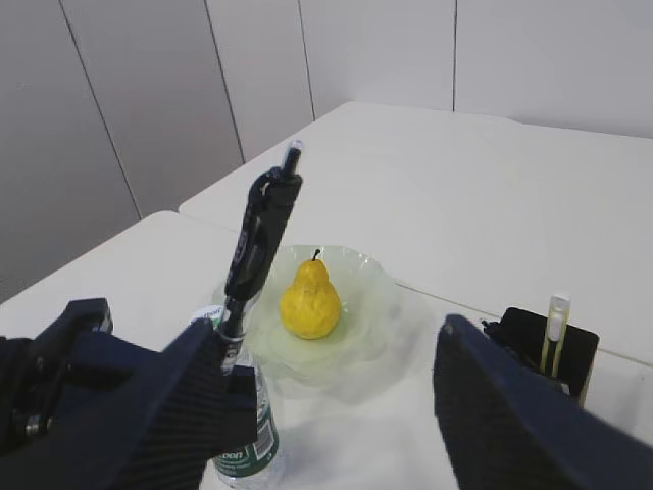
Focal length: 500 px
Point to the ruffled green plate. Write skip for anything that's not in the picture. x=371, y=332
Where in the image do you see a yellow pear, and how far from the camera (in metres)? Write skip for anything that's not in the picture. x=312, y=297, 0.569 m
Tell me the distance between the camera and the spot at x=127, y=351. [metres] 0.210 m
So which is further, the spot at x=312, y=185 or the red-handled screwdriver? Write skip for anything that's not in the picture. skip
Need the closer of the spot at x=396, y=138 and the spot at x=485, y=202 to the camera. the spot at x=485, y=202
